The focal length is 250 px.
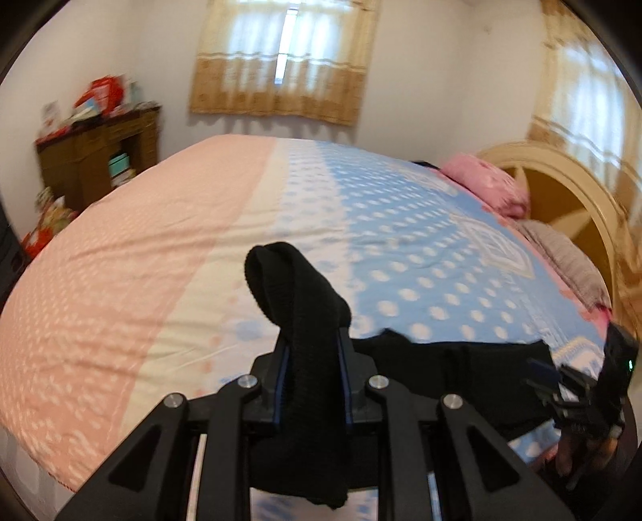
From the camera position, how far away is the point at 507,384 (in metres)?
0.232

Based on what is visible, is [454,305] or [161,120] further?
[161,120]

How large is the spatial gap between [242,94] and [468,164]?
6.126ft

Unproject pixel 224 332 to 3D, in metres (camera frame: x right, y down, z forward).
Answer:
(-0.095, 0.064, 0.248)

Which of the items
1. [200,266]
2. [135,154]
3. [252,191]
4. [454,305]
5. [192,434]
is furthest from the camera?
[135,154]

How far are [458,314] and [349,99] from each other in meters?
2.140

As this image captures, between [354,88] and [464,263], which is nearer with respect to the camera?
[464,263]

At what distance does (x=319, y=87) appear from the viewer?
5.498ft

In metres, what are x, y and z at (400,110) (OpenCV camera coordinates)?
(0.829, -1.558, 1.850)

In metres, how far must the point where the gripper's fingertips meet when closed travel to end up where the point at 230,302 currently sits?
0.185

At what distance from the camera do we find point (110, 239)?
1.011 feet

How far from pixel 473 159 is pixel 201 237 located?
1548 mm

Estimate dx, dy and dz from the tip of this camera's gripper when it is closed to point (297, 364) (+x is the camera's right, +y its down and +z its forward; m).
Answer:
(-0.007, 0.003, -0.033)

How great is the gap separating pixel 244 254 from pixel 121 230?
0.242 metres

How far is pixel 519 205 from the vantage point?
3.277 feet

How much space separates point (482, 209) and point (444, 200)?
271 mm

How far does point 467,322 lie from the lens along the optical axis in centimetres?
33.6

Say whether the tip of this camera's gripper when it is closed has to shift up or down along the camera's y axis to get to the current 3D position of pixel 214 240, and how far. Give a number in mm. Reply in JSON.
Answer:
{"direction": "up", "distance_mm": 90}

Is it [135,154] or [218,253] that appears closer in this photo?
[218,253]

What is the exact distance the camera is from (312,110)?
181.3cm

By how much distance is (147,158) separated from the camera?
5.581 ft

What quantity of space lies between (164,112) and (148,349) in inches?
100.21

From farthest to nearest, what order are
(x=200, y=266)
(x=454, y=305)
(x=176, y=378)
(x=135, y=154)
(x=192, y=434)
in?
(x=135, y=154), (x=454, y=305), (x=200, y=266), (x=176, y=378), (x=192, y=434)

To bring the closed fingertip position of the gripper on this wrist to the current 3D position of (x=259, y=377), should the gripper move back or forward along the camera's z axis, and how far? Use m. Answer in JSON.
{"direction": "back", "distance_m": 0.050}

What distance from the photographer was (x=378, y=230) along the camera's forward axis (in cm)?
52.0

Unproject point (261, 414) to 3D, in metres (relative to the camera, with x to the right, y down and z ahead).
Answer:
(-0.016, 0.043, 0.065)

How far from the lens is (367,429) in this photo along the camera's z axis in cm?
6.4
